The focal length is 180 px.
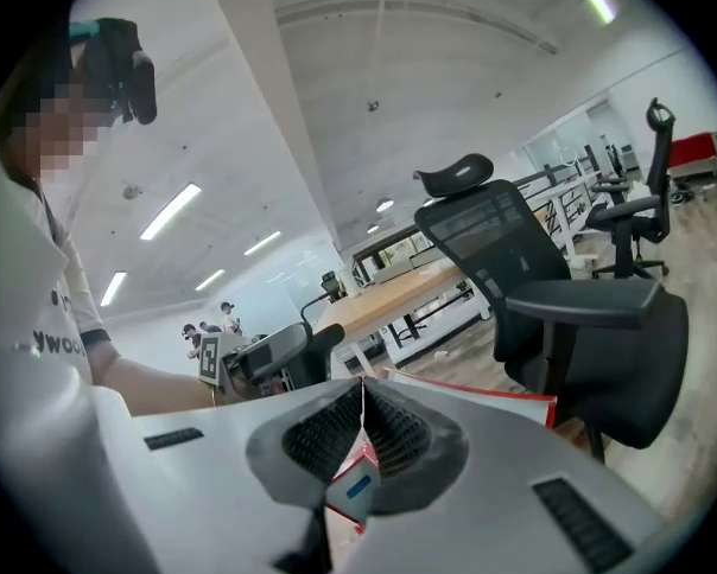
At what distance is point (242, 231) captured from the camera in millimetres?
4677

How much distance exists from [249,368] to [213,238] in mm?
5729

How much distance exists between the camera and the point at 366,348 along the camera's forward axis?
5.801 ft

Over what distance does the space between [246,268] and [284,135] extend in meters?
5.863

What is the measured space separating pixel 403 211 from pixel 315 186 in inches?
231.36

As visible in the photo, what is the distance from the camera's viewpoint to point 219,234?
4.116 metres

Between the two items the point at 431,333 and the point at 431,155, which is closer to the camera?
the point at 431,333

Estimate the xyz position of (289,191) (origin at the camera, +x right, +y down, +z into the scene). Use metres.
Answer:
(-1.760, -2.412, 4.082)

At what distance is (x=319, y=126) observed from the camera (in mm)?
2567

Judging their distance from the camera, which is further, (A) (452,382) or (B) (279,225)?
(B) (279,225)

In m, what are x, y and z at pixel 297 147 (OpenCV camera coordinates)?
(-0.562, -1.267, 1.355)

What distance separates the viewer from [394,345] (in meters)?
1.629

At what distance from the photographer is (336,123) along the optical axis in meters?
2.608

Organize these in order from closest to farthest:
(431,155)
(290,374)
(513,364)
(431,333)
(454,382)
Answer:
(290,374), (513,364), (454,382), (431,333), (431,155)

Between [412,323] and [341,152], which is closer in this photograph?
[412,323]

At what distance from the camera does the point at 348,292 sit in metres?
0.994

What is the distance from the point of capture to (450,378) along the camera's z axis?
1003mm

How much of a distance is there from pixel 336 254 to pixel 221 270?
3963 mm

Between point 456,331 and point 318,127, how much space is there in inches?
149.85

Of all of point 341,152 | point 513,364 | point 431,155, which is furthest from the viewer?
point 431,155

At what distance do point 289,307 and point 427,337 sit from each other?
16.759 feet

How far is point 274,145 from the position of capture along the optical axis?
2.554m

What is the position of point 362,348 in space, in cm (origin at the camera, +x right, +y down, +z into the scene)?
(4.0, 62.4, 176.9)
